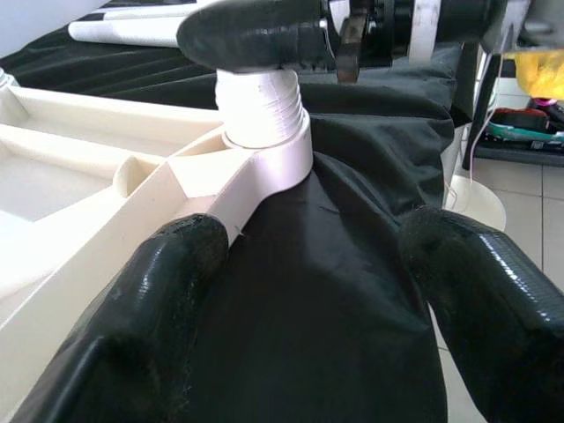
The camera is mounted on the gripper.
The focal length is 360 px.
- closer: the spot at [343, 109] or the spot at [320, 273]: spot at [320, 273]
- depth order the spot at [446, 262] vs the spot at [20, 227] - farther: spot at [20, 227]
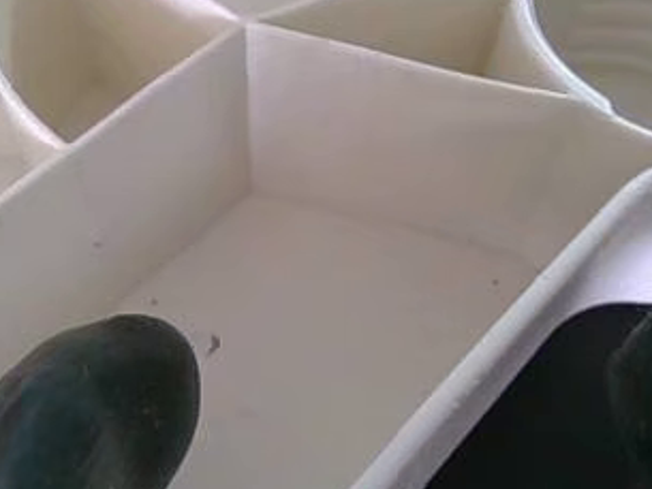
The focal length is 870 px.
- closer: the spot at [163, 257] or the spot at [75, 359]: spot at [75, 359]
